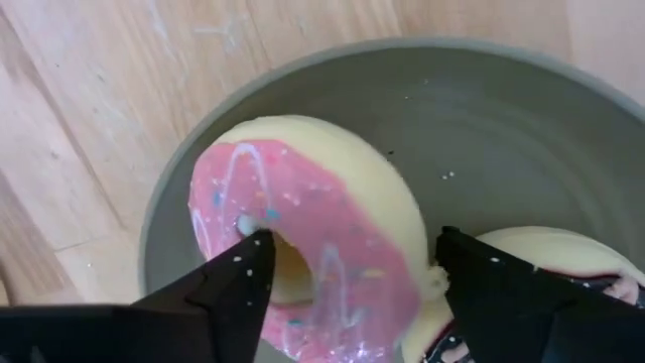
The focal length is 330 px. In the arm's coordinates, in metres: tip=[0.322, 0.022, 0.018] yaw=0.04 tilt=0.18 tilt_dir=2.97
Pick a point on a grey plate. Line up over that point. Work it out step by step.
Grey plate: pixel (484, 111)
Going straight down, the gripper lands at: (355, 237)
Offset right in the image ~ 0.041 m
Offset up in the image ~ 0.040 m
Image right, in the arm's axes = (cos(yaw), sin(yaw)) = (cos(0.04), sin(0.04)) = (0.999, 0.040)
Image up, in the arm's axes = (-sin(yaw), cos(yaw)) = (-0.040, 0.999)
Move = offset right * image right + offset up * image up = 0.041 * (0.999, 0.040) + 0.040 * (-0.040, 0.999) = (0.039, 0.042) m
New position = tip + move = (0.322, 0.022) + (0.039, 0.042) = (0.361, 0.064) m
Distance to move = sqrt(0.039**2 + 0.042**2) = 0.057 m
Already lined up (within 0.02 m)? 0.057 >= 0.02, so no
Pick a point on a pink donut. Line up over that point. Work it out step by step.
Pink donut: pixel (302, 202)
Going straight down, the gripper lands at: (355, 237)
Offset right in the image ~ -0.014 m
Offset up in the image ~ 0.017 m
Image right, in the arm's axes = (cos(yaw), sin(yaw)) = (cos(0.04), sin(0.04)) = (0.999, 0.040)
Image up, in the arm's axes = (-sin(yaw), cos(yaw)) = (-0.040, 0.999)
Move = offset right * image right + offset up * image up = -0.014 * (0.999, 0.040) + 0.017 * (-0.040, 0.999) = (-0.015, 0.016) m
New position = tip + move = (0.322, 0.022) + (-0.015, 0.016) = (0.307, 0.038) m
Distance to move = sqrt((-0.015)**2 + 0.016**2) = 0.022 m
Already lined up (within 0.02 m)? 0.022 >= 0.02, so no
